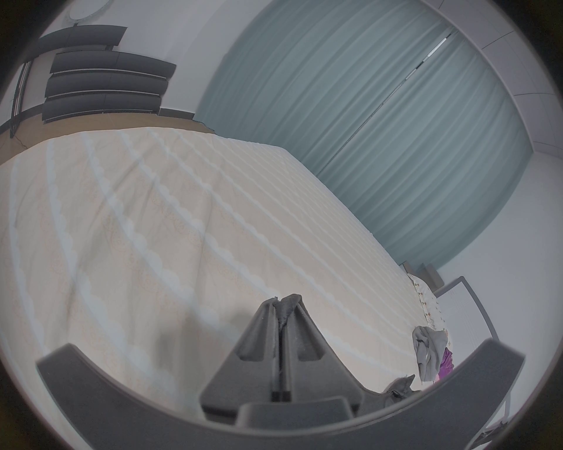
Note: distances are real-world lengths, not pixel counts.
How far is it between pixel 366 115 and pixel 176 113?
191.6 cm

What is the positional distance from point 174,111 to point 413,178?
2457mm

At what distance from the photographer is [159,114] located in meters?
1.09

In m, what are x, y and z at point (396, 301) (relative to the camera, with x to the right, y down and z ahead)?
(0.469, 0.316, 0.485)

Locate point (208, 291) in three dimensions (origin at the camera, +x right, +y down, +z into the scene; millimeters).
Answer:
(-79, 73, 148)

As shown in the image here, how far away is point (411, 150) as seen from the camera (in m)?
0.93

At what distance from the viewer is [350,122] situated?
3.366ft

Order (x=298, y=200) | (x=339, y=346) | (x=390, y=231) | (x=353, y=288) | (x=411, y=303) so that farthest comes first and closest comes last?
(x=390, y=231) → (x=411, y=303) → (x=298, y=200) → (x=353, y=288) → (x=339, y=346)

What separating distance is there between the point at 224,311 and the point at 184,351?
5.9cm

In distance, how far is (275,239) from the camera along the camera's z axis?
0.928 feet

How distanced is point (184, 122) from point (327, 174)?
1640 millimetres

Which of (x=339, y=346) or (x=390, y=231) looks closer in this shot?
(x=339, y=346)

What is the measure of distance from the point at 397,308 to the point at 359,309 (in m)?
0.34

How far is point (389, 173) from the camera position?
107.0 cm

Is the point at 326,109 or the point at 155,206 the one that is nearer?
the point at 155,206

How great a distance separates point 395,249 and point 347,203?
0.70 m

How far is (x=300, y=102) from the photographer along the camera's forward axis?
1.09 meters

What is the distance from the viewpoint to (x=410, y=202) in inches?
42.80

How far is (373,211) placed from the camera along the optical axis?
1240 millimetres

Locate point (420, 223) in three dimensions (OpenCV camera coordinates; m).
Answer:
(1.306, -0.011, 1.112)

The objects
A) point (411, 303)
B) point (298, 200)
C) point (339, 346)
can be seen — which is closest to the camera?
point (339, 346)

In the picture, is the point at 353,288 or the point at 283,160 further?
the point at 283,160

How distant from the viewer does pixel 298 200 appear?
494 mm
